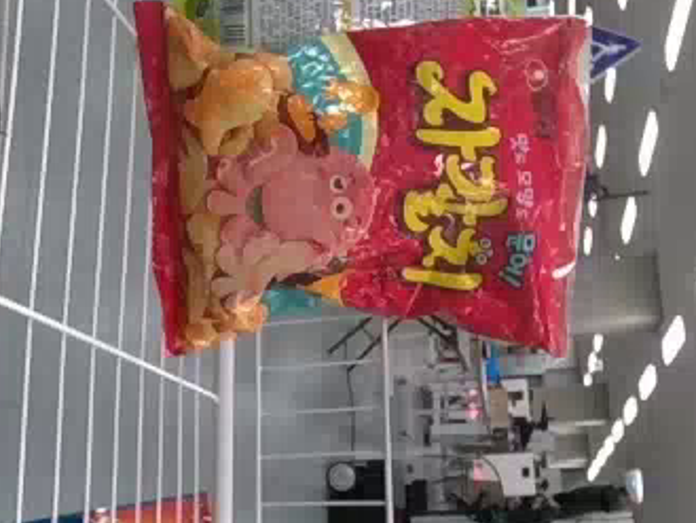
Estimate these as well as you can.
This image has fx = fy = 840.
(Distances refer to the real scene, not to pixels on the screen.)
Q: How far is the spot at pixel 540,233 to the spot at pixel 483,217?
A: Roughly 3.2 cm.
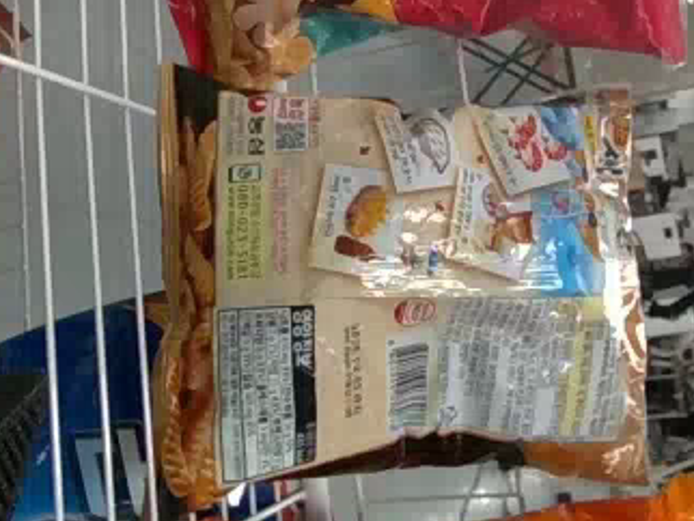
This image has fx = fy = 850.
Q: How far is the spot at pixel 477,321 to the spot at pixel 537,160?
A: Roughly 6.9 cm.
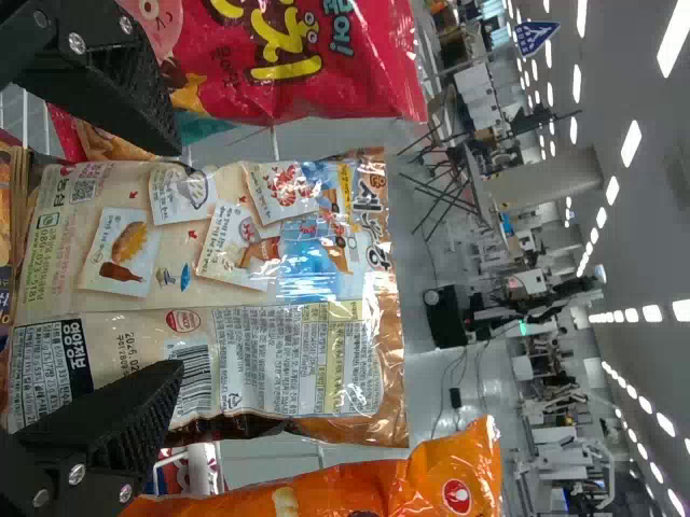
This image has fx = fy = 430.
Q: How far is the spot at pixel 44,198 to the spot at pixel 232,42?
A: Roughly 12.6 cm.
